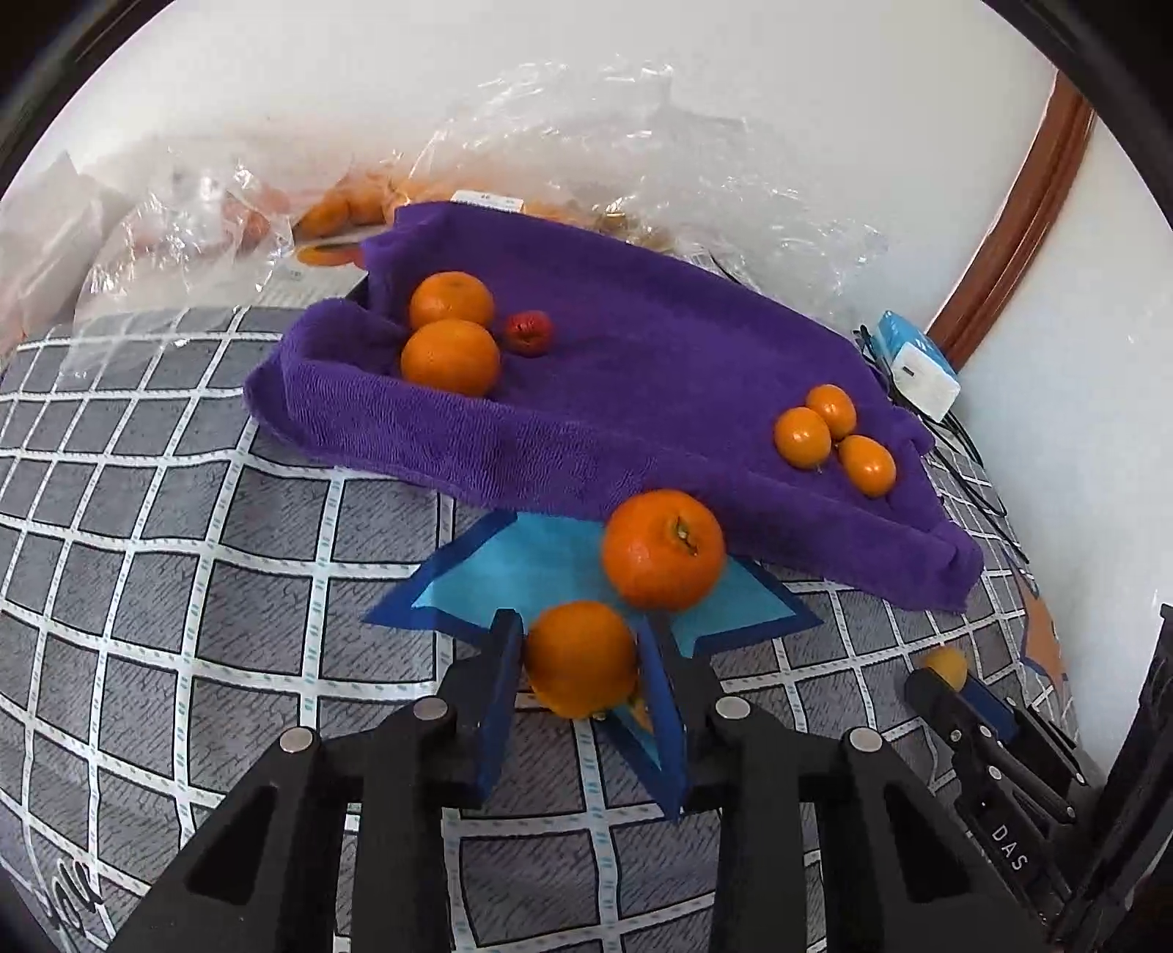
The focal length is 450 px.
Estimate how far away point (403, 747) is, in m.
0.07
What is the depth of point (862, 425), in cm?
26.2
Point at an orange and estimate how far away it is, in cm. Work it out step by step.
Position in the image: (661, 541)
Opposite edges: (601, 550), (725, 550)
Apparent span = 725 - 601 = 124 px
True span: about 4.0 cm
Distance = focal length * true span / apparent span = 450 * 4.0 / 124 = 14.5 cm
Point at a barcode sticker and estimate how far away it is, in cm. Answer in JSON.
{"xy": [503, 203], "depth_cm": 26.6}
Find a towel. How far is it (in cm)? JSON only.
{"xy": [669, 372], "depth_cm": 23.7}
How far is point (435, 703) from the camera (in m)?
0.08
